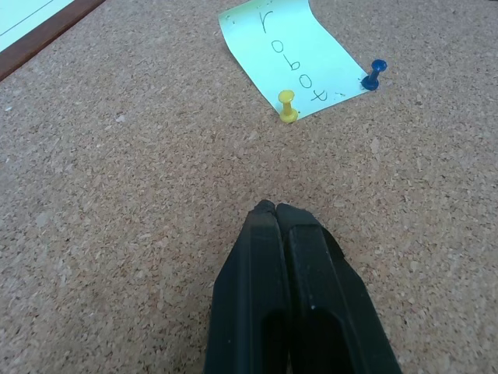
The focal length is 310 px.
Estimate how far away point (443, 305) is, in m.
0.089
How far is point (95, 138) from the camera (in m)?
0.132
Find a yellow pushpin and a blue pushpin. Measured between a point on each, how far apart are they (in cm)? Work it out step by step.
Yellow pushpin: pixel (287, 106), depth ≈ 12.6 cm
Blue pushpin: pixel (374, 75), depth ≈ 13.8 cm
Gap in the image plane ≈ 4.5 cm
Depth gap = 13.8 - 12.6 = 1.2 cm
Distance = √(gap in the image plane² + depth gap²) = √(4.5² + 1.2²) = 4.7 cm
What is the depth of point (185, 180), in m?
0.118
